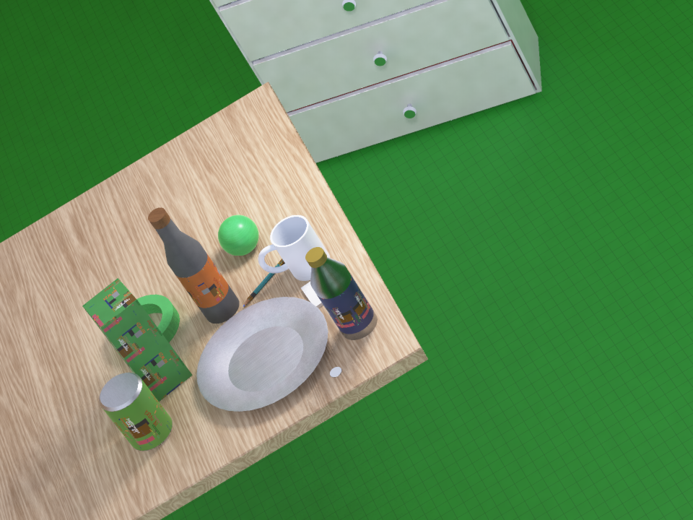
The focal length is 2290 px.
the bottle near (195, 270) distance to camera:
3.57 m
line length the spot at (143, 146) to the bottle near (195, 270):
1.76 m
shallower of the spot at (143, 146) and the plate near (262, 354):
the plate near (262, 354)
